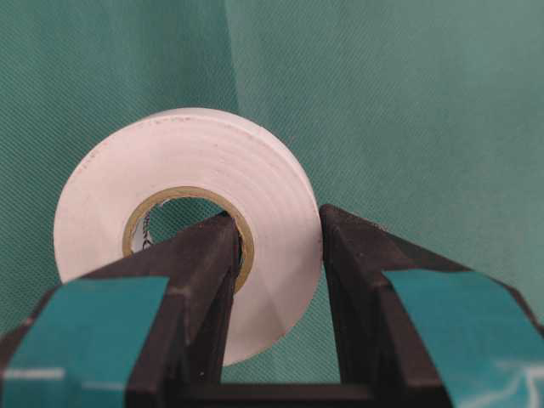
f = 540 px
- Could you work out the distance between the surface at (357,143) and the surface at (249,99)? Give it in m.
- 0.047 m
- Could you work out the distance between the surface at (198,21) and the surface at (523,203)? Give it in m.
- 0.153 m
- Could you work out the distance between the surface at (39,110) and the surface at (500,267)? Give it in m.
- 0.197 m
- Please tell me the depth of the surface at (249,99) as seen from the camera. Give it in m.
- 0.219 m
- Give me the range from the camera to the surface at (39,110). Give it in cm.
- 21.3 cm
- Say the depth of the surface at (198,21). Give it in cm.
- 21.8 cm
